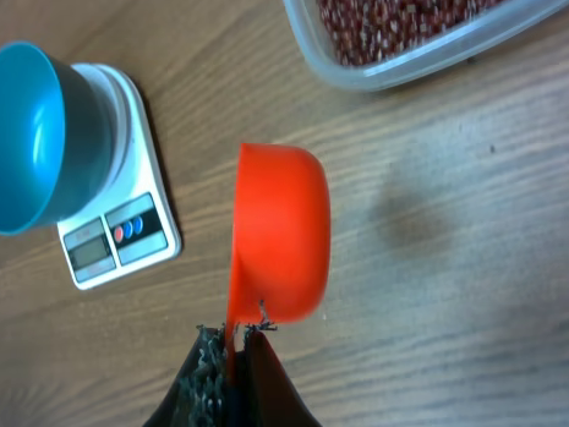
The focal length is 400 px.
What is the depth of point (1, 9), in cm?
56.5
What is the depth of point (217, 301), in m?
0.347
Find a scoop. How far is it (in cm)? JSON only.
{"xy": [296, 293], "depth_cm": 10.5}
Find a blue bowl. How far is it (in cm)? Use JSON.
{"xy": [38, 140], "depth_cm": 41.6}
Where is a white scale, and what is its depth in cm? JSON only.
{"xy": [119, 236], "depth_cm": 38.9}
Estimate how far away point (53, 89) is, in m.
0.397
